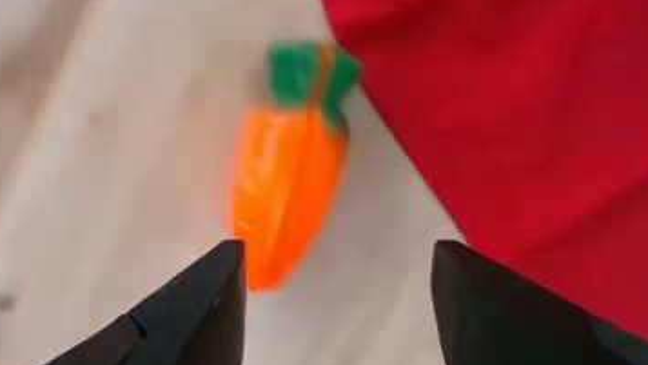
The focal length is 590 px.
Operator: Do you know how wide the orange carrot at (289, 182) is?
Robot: The orange carrot at (289, 182): about 3.8 centimeters.
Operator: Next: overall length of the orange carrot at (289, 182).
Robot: Approximately 9.0 centimeters.
